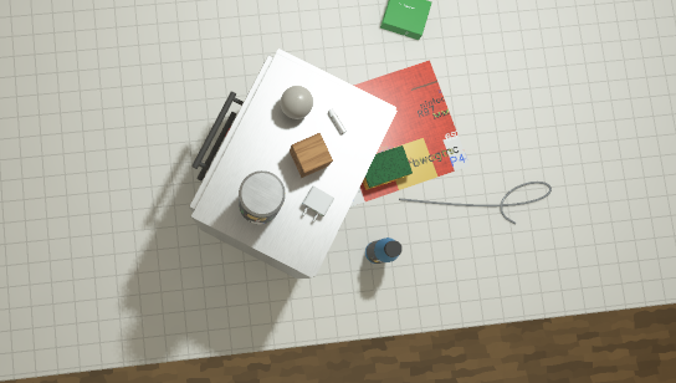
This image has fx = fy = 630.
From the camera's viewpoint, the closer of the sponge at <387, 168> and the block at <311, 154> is the block.
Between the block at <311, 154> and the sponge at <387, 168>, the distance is 34cm.
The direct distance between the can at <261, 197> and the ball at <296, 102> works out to 18cm.
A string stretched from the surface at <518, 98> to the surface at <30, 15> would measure 103cm.
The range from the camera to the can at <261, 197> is 88cm.
